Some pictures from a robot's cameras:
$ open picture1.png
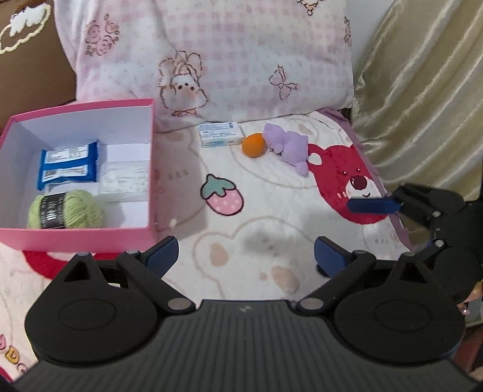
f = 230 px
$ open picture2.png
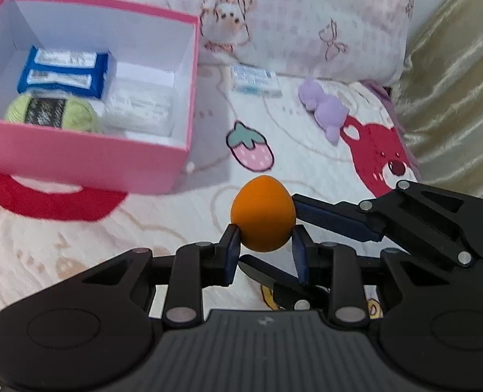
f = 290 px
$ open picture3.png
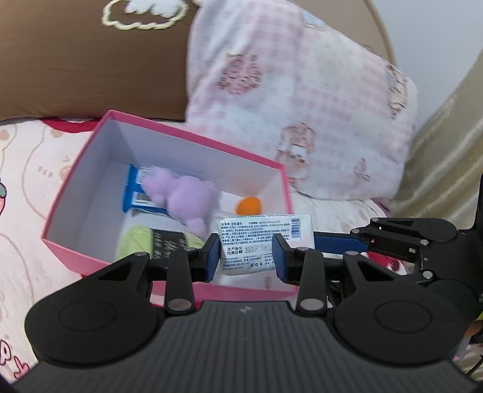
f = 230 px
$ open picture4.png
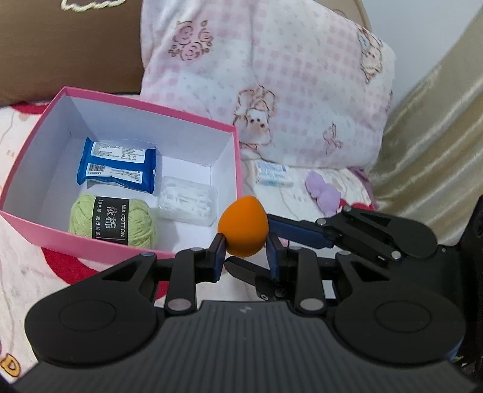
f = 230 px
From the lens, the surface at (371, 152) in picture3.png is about 0.496 m away.
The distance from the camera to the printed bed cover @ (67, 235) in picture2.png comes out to 0.256 m.
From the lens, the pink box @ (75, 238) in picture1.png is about 0.204 m away.
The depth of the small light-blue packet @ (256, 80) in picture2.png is 0.425 m.
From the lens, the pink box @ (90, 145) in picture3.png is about 0.231 m away.
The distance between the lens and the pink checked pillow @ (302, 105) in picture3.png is 0.402 m.
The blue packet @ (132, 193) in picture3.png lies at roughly 0.299 m from the camera.
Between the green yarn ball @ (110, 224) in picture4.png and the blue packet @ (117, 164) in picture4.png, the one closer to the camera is the green yarn ball.
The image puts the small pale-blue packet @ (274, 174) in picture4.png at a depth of 0.440 m.
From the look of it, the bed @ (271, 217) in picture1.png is 0.372 m from the camera.
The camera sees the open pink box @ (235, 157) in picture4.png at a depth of 0.315 m.
